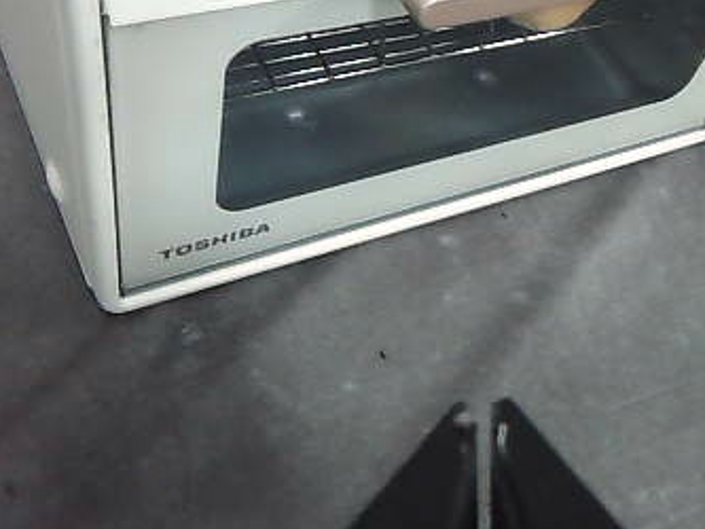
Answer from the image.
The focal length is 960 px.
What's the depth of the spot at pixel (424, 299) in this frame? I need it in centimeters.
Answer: I'd say 43.2 centimeters.
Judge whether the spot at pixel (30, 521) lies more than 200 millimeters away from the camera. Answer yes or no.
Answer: Yes
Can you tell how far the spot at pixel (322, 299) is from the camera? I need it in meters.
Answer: Somewhere near 0.425 meters.
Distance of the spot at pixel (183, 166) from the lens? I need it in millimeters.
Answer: About 320 millimeters from the camera.
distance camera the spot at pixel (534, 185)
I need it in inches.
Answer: 17.4 inches, roughly.
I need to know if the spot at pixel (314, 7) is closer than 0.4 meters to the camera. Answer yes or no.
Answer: Yes
